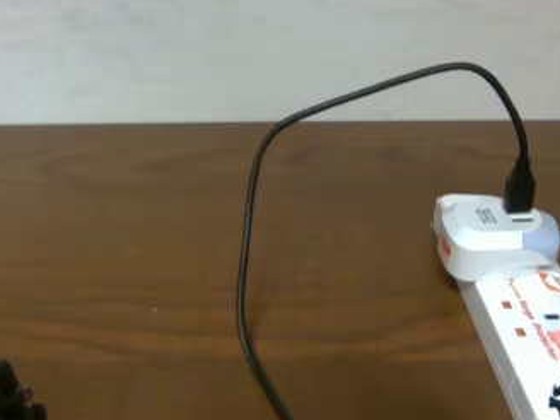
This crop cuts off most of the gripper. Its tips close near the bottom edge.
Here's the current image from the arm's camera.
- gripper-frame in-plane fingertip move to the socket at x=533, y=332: 0.13 metres to the right, 0.11 metres down
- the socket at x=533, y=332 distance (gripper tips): 0.24 metres
